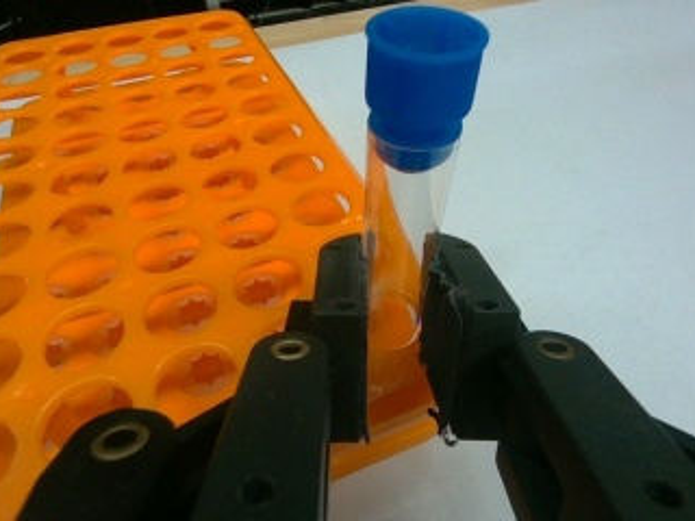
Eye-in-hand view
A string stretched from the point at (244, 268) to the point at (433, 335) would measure 6cm.
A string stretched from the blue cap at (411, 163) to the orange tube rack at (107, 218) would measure 12cm.
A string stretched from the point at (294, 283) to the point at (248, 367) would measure 6cm.
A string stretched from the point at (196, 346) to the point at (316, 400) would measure 6cm.
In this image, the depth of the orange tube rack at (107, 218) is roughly 14cm.
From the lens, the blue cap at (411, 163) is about 6cm away.
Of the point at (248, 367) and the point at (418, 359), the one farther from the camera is the point at (418, 359).
